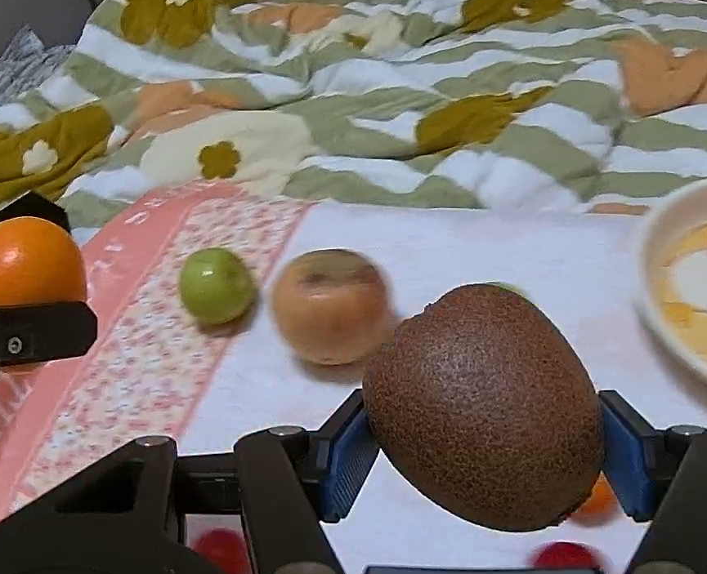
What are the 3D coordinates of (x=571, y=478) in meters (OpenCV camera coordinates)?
(0.042, 0.039, 0.112)

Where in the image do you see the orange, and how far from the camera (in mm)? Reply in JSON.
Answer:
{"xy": [22, 265], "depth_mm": 180}

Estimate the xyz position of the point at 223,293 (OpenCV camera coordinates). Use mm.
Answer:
(-87, 5, 403)

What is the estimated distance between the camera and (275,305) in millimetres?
359

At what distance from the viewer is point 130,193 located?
36.11 inches

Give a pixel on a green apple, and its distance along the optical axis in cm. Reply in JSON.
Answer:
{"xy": [217, 284], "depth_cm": 40.1}

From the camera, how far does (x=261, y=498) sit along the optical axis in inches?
3.21

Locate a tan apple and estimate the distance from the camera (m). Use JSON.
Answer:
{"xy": [331, 306], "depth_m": 0.339}

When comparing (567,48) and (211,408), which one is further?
(567,48)

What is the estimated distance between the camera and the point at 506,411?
112 mm

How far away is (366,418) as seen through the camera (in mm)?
130

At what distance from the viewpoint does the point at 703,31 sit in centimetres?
96.7

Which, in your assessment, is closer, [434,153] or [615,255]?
[615,255]

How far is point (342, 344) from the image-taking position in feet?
1.14

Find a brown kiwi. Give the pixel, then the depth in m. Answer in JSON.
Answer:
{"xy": [484, 405], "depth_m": 0.113}

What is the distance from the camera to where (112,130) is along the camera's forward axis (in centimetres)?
105.8

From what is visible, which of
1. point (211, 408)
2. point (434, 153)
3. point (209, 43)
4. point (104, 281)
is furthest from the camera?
point (209, 43)

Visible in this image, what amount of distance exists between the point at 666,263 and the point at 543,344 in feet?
0.98

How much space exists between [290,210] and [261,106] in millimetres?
618

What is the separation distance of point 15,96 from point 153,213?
1018mm

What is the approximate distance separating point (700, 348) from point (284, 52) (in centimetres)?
98.9
